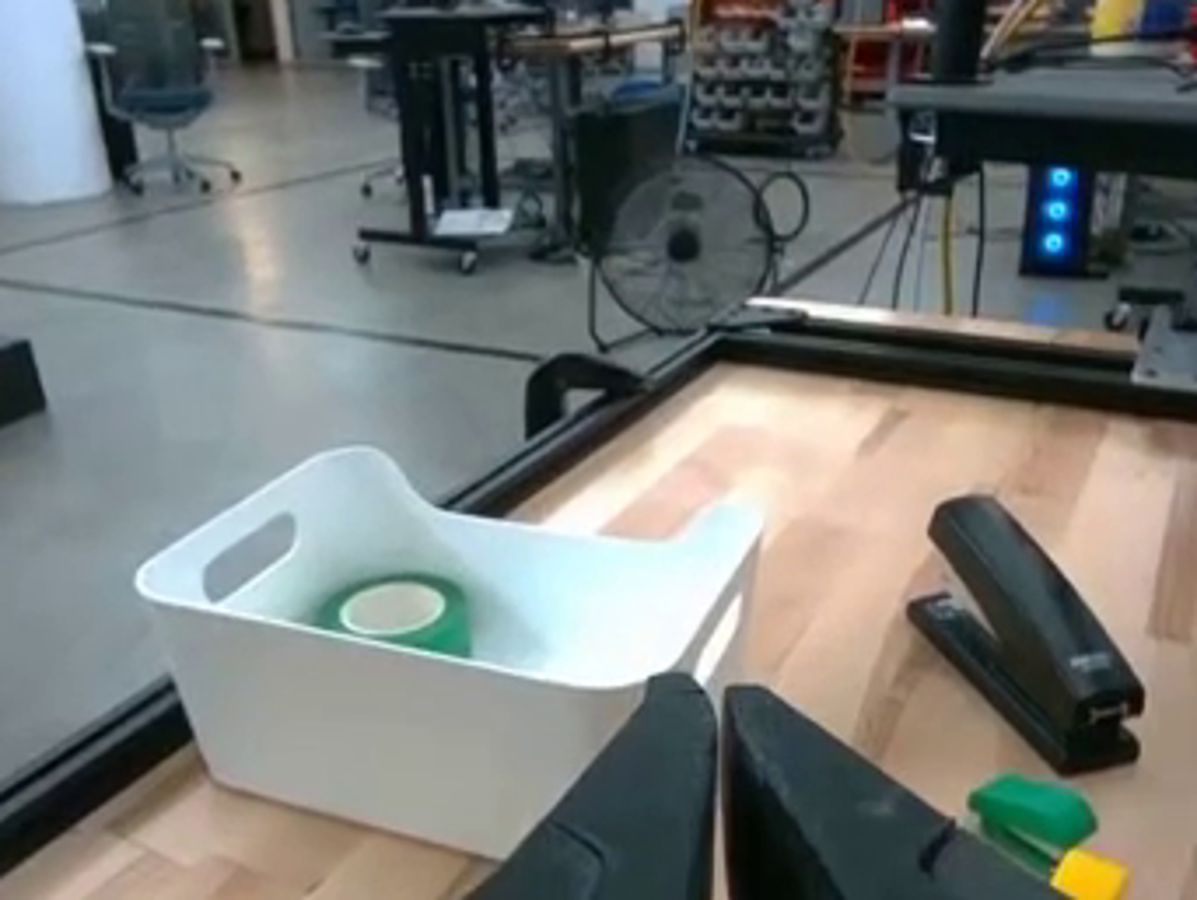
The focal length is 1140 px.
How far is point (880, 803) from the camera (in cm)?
7.8
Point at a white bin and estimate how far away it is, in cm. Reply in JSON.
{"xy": [435, 747], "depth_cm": 35.2}
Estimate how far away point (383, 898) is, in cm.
35.8
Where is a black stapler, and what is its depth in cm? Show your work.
Pixel: (1016, 632)
Edge pixels: (927, 530), (1132, 760)
Apparent span = √((1132 - 927)² + (760 - 530)²) = 308 px
Actual span ≈ 12.7 cm
Distance = focal length · actual span / apparent span = 1140 · 12.7 / 308 = 47.0 cm
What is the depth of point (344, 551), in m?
0.472
